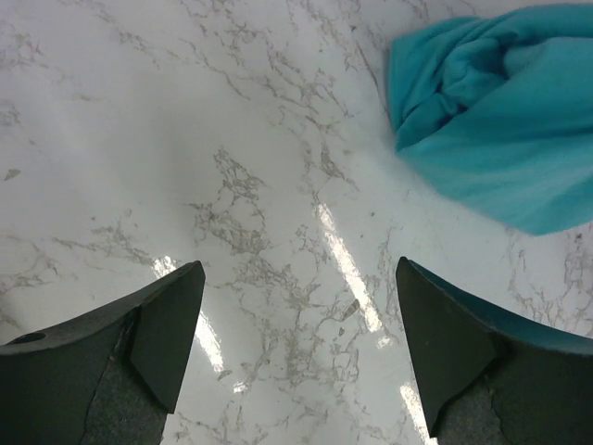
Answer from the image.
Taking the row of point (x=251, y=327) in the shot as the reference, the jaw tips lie above it.
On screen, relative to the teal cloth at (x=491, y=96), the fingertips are lower.
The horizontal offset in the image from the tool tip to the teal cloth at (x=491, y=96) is 137 millimeters to the right.
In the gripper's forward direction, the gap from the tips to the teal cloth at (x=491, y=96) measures 151 millimeters.
